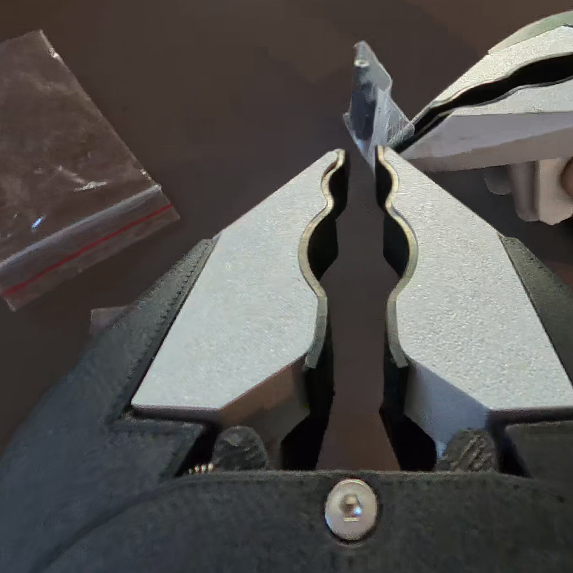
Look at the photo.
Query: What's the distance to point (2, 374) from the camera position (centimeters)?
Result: 13.4
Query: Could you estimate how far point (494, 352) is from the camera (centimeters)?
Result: 7.0
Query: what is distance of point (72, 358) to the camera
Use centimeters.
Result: 13.9
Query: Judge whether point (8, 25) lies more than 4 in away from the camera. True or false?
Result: True.
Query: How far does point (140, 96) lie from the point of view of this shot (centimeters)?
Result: 15.8
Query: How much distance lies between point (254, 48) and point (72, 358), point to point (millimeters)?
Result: 128
